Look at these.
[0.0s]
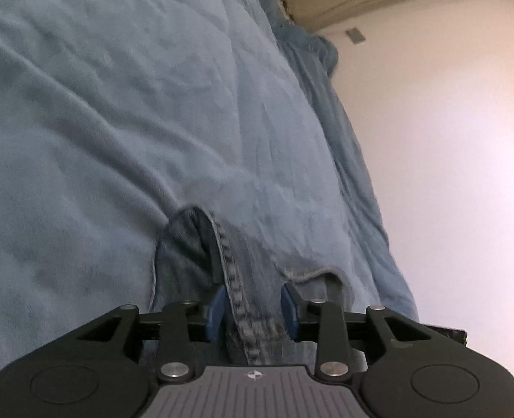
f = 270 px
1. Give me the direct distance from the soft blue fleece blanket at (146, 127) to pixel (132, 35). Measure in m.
Approx. 0.13 m
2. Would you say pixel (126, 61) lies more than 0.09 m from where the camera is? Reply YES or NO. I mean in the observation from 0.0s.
YES
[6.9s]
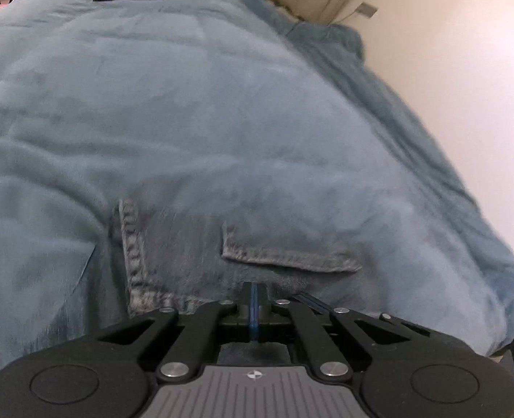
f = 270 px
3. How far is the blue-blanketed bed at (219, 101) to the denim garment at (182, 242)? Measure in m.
Approx. 0.22 m
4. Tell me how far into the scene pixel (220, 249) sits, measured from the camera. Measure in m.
Approx. 0.18 m
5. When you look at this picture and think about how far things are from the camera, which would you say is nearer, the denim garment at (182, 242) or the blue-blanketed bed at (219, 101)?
The denim garment
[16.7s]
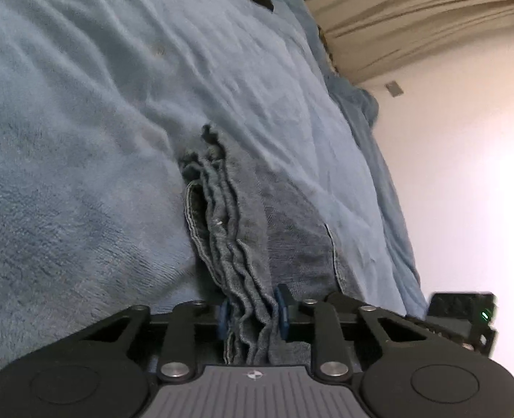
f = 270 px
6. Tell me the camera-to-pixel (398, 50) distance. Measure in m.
Approx. 1.51 m
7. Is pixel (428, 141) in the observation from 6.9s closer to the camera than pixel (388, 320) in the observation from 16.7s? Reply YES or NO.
NO
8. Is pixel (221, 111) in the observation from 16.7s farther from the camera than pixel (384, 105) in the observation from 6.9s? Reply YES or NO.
NO
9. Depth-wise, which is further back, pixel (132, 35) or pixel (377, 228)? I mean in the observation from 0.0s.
Pixel (377, 228)
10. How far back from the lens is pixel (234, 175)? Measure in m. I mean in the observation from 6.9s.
Approx. 0.26 m
